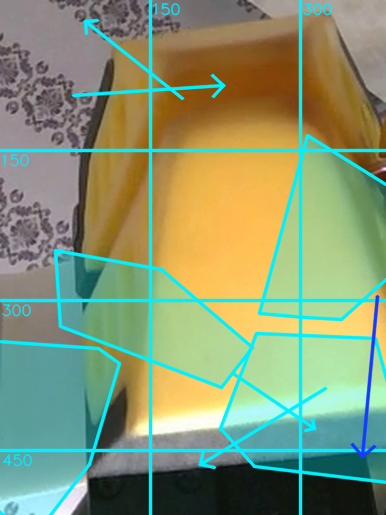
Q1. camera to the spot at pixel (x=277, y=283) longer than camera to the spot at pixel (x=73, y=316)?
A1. No.

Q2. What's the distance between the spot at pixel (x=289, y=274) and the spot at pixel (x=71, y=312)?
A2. 8.7 centimetres.

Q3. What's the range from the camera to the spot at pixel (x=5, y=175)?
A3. 70.4 centimetres.

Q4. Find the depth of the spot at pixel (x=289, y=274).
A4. 6.9 centimetres.

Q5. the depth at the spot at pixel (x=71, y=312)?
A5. 14.7 centimetres.

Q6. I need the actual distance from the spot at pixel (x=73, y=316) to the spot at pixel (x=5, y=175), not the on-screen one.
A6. 59.4 centimetres.

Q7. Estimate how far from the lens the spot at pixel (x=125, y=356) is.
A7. 7.8 centimetres.

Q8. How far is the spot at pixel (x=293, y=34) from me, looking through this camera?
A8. 7.0 centimetres.

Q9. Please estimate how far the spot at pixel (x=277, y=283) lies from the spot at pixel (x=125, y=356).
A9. 2.1 centimetres.

